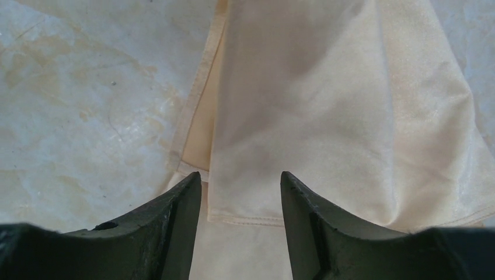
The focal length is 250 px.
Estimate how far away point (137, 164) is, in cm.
17.4
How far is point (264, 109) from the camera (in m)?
0.174
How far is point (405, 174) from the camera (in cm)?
19.6
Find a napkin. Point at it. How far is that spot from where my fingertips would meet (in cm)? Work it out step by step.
Where the fingertips would meet: pixel (240, 176), depth ≈ 14.9 cm
Napkin: pixel (327, 116), depth ≈ 17.8 cm
Ahead = object depth - fingertip depth = 17.8 - 14.9 = 2.9 cm
Right of the fingertips ≈ 6.0 cm
Down from the fingertips ≈ -3.8 cm
Distance = sqrt(ahead^2 + right^2 + down^2) = sqrt(2.9^2 + 6.0^2 + (-3.8)^2) = 7.7 cm
